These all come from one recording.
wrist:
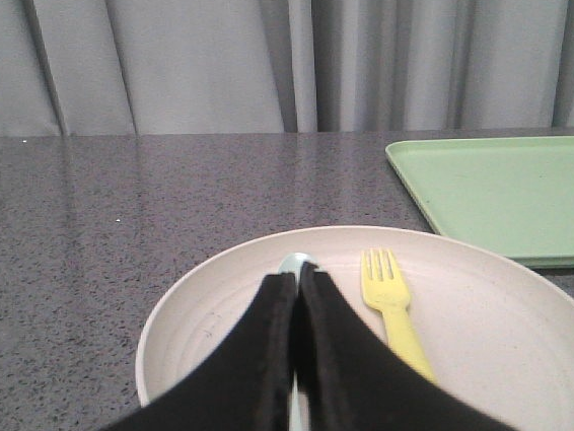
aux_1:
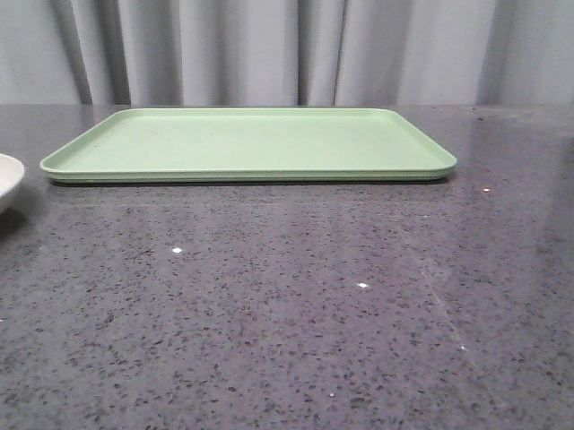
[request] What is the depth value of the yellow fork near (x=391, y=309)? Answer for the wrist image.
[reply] roughly 26.7 centimeters
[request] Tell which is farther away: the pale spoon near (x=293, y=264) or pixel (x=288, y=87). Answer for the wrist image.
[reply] pixel (x=288, y=87)
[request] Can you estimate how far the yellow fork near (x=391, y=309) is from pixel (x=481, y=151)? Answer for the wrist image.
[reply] roughly 33.6 centimeters
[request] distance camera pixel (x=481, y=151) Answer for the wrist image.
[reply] roughly 53.9 centimeters
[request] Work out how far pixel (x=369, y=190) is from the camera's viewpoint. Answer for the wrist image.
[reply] roughly 45.3 centimeters
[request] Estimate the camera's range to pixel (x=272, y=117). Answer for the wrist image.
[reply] roughly 64.7 centimeters
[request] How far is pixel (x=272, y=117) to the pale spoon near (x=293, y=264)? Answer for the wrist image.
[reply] roughly 38.6 centimeters
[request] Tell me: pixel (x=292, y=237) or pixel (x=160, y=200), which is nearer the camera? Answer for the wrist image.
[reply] pixel (x=292, y=237)
